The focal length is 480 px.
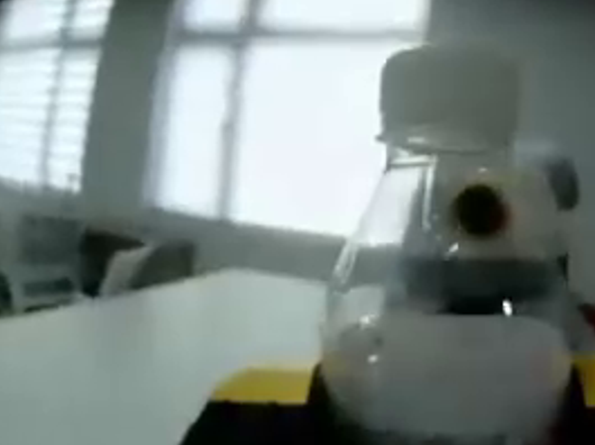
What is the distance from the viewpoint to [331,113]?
8.655 ft

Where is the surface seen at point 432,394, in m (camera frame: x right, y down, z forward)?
(0.024, 0.033, 0.085)

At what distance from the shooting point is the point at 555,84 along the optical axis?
2166 millimetres

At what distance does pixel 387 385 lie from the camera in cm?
8.9

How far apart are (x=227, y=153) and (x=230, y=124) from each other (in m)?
0.176

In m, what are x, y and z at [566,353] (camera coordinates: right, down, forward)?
(0.052, 0.029, 0.083)

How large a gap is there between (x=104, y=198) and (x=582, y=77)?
10.325 ft

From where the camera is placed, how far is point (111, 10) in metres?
3.211

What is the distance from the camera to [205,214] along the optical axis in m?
2.944

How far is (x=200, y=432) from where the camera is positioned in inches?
3.48

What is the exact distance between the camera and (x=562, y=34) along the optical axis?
213.7 centimetres

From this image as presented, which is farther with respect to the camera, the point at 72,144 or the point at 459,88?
the point at 72,144

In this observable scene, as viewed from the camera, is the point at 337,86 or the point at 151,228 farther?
the point at 151,228

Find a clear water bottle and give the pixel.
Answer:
[445,441]

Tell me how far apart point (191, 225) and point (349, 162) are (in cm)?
108.6

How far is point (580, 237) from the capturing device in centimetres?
215.9

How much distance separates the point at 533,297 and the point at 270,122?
9.065ft

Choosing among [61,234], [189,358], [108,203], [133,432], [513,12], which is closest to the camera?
[133,432]
